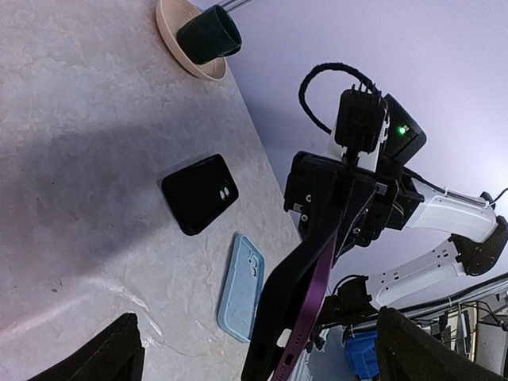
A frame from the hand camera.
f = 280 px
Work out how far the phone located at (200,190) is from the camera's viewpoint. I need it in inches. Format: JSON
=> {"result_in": 14.2}
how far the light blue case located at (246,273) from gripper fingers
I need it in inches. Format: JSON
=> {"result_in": 12.3}
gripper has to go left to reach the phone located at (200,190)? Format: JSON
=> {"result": true}
